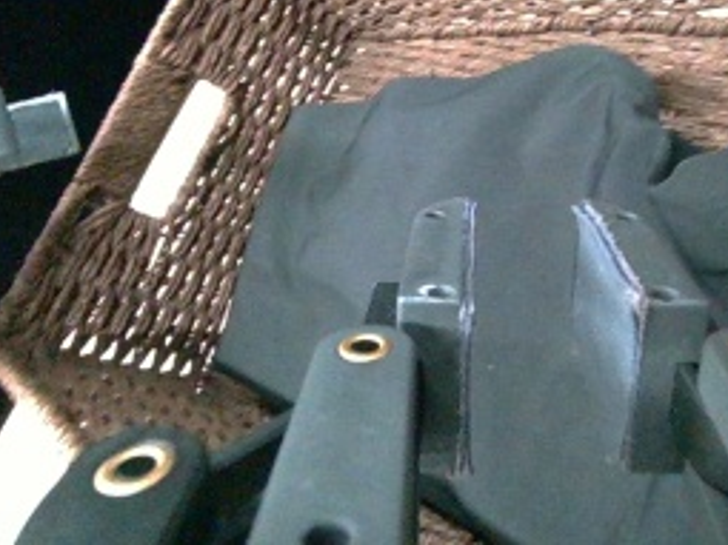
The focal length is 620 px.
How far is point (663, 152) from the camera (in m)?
0.171
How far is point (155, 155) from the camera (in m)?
0.335
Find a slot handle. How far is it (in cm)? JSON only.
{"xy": [175, 149], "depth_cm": 35.4}
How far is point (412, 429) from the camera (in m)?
0.060
